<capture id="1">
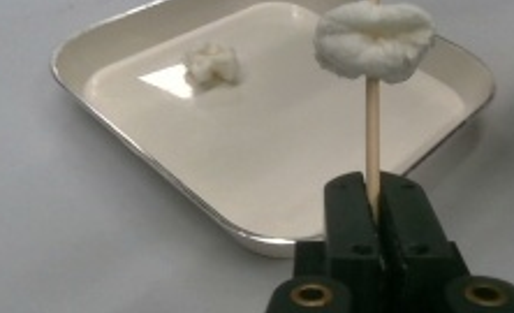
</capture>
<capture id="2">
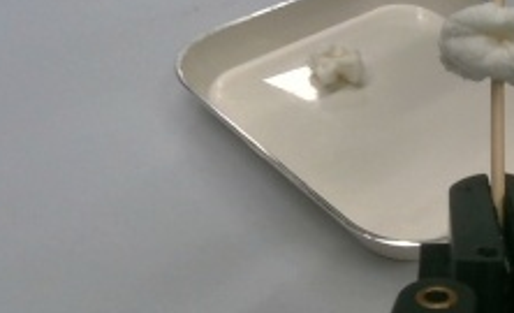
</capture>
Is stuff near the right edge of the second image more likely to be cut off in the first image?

No

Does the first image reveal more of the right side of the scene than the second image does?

Yes

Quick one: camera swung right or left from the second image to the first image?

Right

